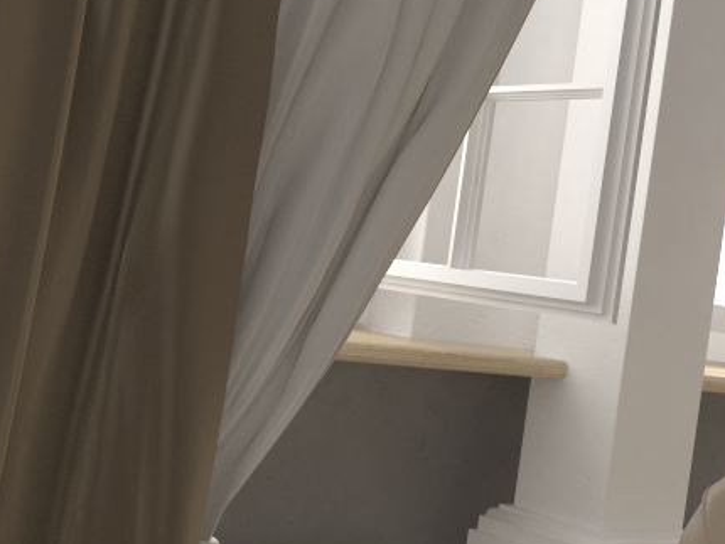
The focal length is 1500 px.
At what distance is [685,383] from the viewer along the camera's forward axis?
244 centimetres

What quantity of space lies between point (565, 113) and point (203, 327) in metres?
1.49

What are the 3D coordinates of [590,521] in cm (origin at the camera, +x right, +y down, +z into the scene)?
(36, 40, 237)

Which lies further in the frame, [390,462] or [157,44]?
[390,462]

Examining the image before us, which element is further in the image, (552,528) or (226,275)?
(552,528)

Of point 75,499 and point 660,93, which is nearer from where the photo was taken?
point 75,499

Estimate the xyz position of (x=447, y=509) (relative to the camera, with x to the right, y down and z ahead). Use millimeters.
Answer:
(151, 421, 2638)

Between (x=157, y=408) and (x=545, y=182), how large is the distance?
4.87 ft

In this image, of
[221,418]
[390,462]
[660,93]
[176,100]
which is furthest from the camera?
[390,462]

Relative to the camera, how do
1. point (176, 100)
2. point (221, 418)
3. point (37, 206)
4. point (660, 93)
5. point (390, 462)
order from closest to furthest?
point (37, 206) → point (176, 100) → point (221, 418) → point (660, 93) → point (390, 462)

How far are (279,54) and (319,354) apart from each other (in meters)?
0.31

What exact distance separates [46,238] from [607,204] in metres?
0.96

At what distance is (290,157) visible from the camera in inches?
61.6

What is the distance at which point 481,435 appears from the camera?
267 centimetres

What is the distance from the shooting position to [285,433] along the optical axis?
7.91ft

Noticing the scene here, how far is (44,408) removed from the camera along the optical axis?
4.54ft

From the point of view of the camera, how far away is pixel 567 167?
8.18 feet

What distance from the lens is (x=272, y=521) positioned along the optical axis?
2.41m

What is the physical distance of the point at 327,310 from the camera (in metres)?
1.54

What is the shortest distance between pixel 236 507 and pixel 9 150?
47.9 inches

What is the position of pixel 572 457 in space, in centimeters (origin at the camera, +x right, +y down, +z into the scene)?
(34, 30, 241)

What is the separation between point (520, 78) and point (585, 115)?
0.22 meters

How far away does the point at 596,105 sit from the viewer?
2457 mm
